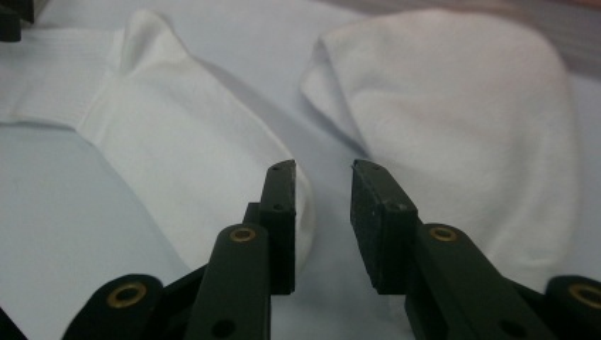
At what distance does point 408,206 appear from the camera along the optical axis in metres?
0.074

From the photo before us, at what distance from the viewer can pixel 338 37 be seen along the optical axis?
11.6 centimetres

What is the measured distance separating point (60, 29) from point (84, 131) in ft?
0.303

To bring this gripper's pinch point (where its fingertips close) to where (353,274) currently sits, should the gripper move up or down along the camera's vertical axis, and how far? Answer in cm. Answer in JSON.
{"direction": "down", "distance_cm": 3.6}

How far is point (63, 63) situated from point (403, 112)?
23.6 cm

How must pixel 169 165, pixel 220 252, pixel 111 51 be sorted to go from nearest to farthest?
pixel 220 252
pixel 169 165
pixel 111 51

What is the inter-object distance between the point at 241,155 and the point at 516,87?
117 mm

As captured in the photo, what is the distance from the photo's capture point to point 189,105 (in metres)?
0.173

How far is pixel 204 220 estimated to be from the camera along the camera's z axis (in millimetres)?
152

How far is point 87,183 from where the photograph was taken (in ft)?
0.589

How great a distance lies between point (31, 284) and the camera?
171 millimetres

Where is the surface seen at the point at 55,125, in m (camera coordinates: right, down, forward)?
(-0.159, -0.029, 0.199)

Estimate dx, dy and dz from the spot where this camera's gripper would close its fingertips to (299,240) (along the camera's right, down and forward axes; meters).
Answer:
(-0.009, 0.023, 0.018)

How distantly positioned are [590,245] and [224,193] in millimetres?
147

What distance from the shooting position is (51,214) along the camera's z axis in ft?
0.592

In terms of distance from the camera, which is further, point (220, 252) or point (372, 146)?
point (372, 146)

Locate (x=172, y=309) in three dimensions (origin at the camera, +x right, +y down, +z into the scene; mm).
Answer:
(-26, 29, 63)

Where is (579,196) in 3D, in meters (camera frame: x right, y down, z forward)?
(0.079, 0.008, 0.087)

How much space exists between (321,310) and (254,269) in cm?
7.9

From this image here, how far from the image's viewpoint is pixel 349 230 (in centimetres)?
13.2

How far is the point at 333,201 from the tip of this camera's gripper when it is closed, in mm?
26

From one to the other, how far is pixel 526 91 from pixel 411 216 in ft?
0.261

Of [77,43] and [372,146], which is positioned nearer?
[372,146]

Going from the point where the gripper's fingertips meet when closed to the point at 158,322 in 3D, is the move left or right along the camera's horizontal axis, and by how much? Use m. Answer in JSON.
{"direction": "left", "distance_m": 0.035}

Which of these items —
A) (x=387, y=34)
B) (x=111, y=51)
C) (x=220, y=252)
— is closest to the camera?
(x=220, y=252)

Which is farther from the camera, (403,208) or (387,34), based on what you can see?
(387,34)

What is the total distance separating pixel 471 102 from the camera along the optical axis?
0.097 meters
